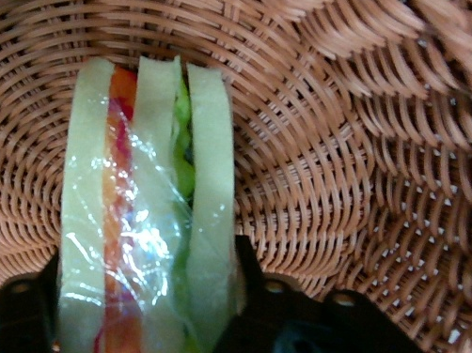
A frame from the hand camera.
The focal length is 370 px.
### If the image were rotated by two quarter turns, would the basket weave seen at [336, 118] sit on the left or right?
left

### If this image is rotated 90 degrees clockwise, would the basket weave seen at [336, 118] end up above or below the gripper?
below

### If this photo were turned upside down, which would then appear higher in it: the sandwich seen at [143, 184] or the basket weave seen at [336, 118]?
the sandwich

